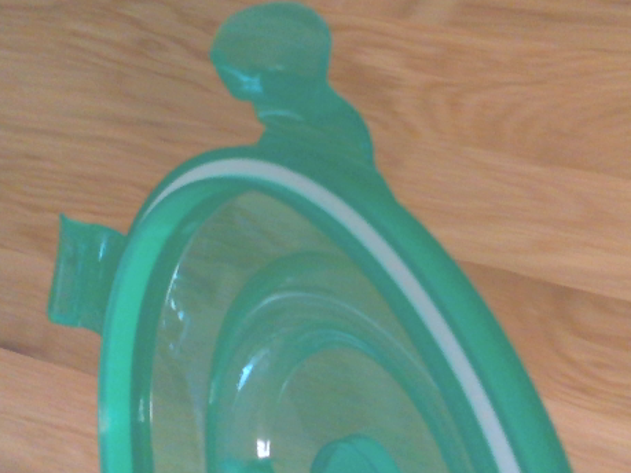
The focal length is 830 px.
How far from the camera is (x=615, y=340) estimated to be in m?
0.32

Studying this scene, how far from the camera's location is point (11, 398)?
0.40 metres

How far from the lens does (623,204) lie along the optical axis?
32.4 centimetres

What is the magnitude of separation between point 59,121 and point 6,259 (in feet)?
0.24

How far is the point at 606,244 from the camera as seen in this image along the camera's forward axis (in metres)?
0.33

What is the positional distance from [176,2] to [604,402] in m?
0.26

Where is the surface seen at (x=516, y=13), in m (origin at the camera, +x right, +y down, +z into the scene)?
(0.082, -0.092, 0.342)

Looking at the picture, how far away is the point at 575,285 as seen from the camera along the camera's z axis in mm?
326

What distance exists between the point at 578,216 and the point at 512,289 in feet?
0.13

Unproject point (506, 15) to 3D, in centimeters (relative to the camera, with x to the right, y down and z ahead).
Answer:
(7.9, -9.1, 34.3)

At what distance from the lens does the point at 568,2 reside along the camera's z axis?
335 mm

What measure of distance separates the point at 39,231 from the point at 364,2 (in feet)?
0.64

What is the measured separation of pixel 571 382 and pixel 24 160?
0.921 feet

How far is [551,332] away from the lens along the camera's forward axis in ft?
1.07

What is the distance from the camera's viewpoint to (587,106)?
33.1 cm

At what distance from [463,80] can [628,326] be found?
0.391 feet

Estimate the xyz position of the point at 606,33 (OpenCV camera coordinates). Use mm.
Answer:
(116, -81, 330)

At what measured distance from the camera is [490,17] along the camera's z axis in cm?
34.5
